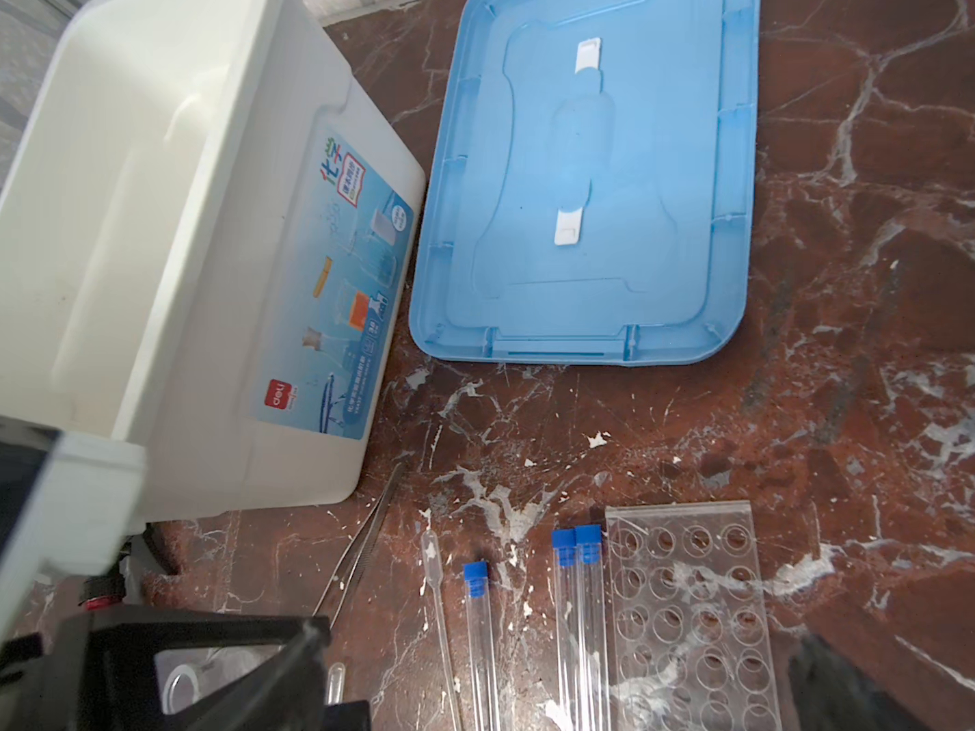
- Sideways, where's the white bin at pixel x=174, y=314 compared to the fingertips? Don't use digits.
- seventeen centimetres left
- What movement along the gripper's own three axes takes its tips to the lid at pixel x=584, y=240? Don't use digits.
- three centimetres right / three centimetres up / twenty-eight centimetres forward
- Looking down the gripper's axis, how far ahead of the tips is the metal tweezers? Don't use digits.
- twenty-one centimetres
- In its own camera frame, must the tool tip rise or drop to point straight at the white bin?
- up
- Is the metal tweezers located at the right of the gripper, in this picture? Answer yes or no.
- no
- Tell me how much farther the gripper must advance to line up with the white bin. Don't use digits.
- fifteen centimetres
